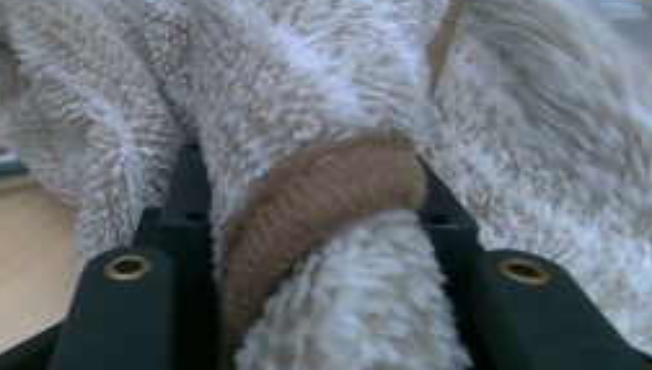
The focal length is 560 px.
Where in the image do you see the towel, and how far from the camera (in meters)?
(311,32), 0.083 meters

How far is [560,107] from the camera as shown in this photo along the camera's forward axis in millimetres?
116

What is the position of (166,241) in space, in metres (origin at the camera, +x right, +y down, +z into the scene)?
(-0.023, 0.008, 0.078)

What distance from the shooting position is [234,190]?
0.250 feet

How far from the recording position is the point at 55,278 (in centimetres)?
11.5

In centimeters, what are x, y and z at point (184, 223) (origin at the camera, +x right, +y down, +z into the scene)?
(-2.0, 0.6, 7.8)

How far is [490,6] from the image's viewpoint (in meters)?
0.133

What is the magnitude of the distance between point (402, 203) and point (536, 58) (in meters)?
0.065

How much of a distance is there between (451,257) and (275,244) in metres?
0.026

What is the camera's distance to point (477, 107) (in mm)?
119

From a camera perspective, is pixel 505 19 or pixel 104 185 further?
pixel 505 19

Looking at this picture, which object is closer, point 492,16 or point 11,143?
point 11,143

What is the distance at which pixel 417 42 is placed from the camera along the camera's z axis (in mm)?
90

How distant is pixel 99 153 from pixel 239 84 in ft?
0.103

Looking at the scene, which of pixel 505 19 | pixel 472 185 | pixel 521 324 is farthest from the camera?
pixel 505 19

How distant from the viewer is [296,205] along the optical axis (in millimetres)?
71

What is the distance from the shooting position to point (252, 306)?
7.1 cm

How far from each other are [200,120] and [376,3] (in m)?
0.033
